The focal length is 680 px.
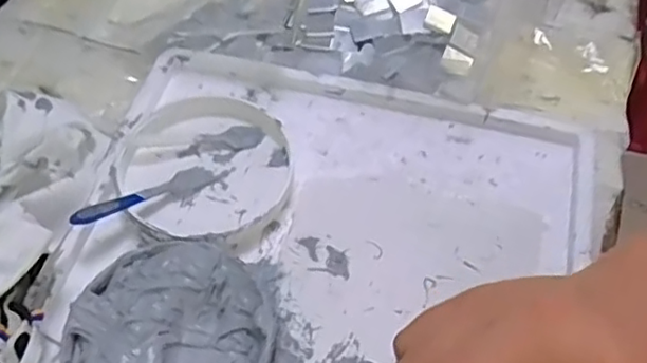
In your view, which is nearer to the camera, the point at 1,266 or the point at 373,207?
the point at 1,266

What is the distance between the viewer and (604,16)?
18.69 inches

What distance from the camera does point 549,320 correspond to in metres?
0.222

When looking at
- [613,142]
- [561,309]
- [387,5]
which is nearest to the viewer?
[561,309]

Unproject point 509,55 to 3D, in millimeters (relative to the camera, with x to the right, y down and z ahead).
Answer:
(126, -86, 461)

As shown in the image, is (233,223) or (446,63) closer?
(233,223)

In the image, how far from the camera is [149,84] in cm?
42.4

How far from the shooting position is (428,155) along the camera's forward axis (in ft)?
1.319

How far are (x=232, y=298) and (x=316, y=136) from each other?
0.119 m

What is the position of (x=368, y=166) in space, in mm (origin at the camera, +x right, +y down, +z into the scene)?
(26, -9, 398)

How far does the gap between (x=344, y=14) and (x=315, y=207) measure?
0.559ft

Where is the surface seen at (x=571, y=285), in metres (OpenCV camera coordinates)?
(0.093, 0.039, 0.254)

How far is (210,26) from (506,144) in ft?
0.716

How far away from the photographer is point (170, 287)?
0.338 m

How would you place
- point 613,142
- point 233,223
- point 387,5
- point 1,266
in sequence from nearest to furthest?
point 1,266
point 233,223
point 613,142
point 387,5

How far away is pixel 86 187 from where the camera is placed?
375 mm

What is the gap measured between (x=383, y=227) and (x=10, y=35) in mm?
307

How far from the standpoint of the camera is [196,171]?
0.386 metres

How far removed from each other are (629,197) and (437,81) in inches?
36.08

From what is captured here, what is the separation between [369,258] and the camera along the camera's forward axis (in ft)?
1.189

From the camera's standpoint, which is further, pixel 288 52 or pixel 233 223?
pixel 288 52

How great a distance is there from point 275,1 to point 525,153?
210 millimetres

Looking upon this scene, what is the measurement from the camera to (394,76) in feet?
1.422
